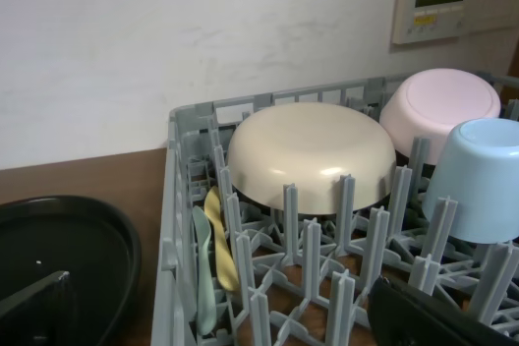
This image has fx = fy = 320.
Seen from the gripper's frame, the fingertips reach the pale blue utensil located at (206, 305) by moving 1 centimeter to the left, 14 centimeters down and 12 centimeters forward.
The axial distance from the jaws to the cream bowl located at (302, 144) is 25 centimeters.
The fingertips would come level with the yellow utensil located at (226, 268) after a forward move of 16 centimeters.
To line the gripper up with the cream bowl located at (302, 144), it needs to move 8 centimeters to the right.
